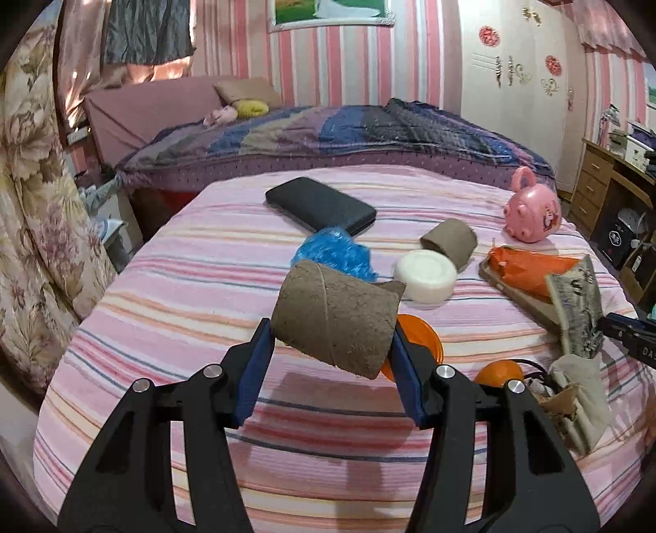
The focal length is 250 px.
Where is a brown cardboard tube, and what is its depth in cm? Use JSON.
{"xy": [328, 304], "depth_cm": 10.7}
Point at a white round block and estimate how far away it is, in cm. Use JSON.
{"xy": [426, 275], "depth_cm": 21.1}
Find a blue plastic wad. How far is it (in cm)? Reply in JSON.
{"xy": [332, 254], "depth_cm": 19.8}
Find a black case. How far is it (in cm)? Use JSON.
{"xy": [319, 207], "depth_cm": 31.8}
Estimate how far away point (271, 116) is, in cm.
136.7
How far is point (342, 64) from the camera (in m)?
2.076
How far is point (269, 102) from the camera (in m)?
2.134
